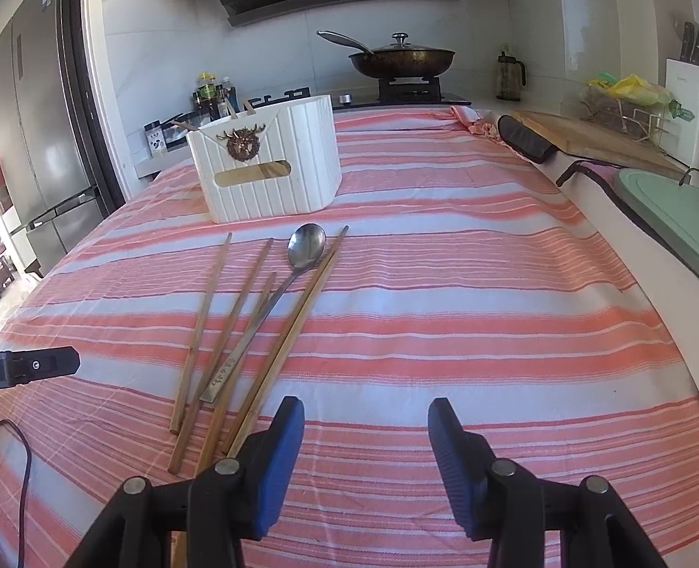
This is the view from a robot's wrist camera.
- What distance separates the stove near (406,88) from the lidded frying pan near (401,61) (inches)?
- Roughly 4.1 in.
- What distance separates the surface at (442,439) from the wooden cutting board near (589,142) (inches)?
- Roughly 16.1 in.
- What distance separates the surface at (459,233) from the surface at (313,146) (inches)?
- Roughly 6.9 in.
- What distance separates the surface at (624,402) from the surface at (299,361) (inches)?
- Roughly 7.5 in.
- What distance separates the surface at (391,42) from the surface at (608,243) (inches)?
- Roughly 46.7 in.
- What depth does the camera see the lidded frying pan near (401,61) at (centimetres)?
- Roughly 73.5 cm from the viewpoint.
